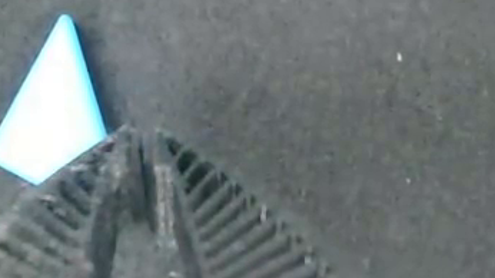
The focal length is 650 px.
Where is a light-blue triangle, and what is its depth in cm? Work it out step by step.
Position in the image: (53, 121)
Edge pixels: (21, 84), (104, 129)
Size in pixels = √((104 − 21)² + (129 − 84)²) = 94 px
Real size ≈ 2.1 cm
Distance = focal length × real size ÷ size in pixels = 650 × 2.1 ÷ 94 = 14.5 cm
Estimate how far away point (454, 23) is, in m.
0.155
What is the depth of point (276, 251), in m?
0.098
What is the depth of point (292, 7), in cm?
15.2
